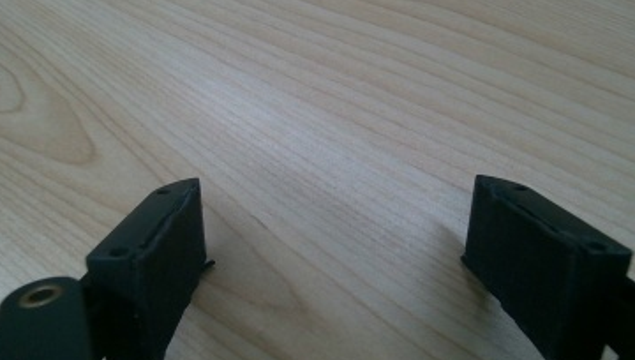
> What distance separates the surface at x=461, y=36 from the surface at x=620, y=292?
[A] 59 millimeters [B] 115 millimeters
B
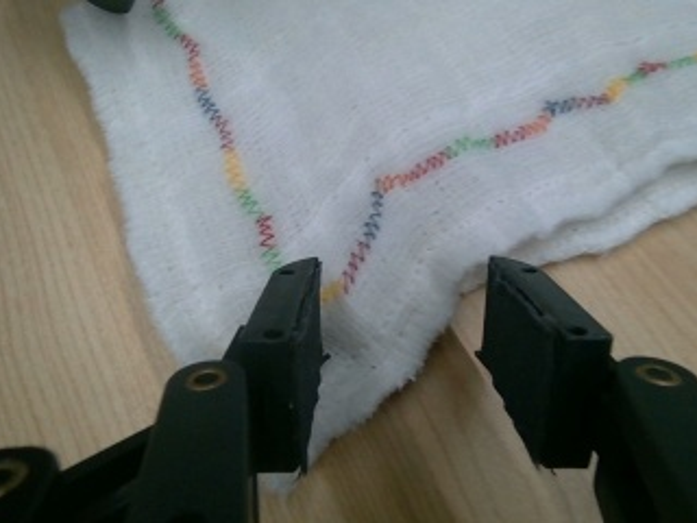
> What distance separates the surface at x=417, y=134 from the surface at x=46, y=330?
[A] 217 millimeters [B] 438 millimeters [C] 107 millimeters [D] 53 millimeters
C
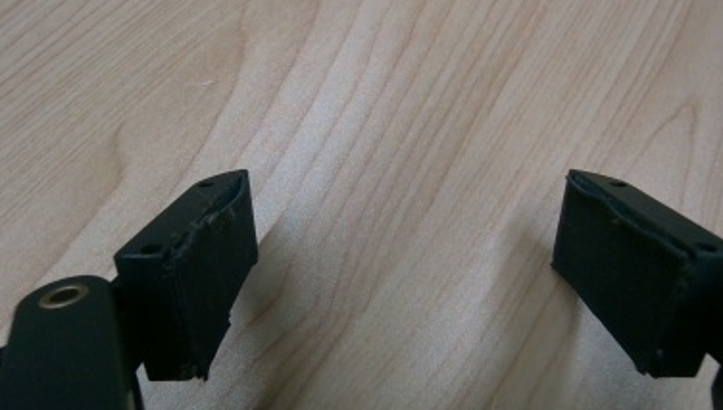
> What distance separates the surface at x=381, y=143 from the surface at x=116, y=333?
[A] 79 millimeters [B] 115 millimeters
A
